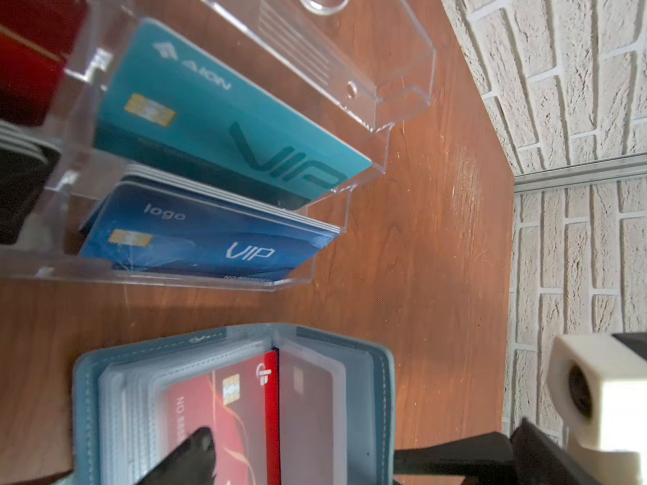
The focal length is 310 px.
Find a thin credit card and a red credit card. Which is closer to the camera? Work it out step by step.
Thin credit card: at (188, 119), depth ~ 9.3 cm
Red credit card: at (227, 400), depth ~ 13.9 cm
Compare the depths: 9.3 < 13.9
Closer to the camera: thin credit card
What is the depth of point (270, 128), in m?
0.10
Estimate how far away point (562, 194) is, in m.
0.70
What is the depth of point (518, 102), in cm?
53.7
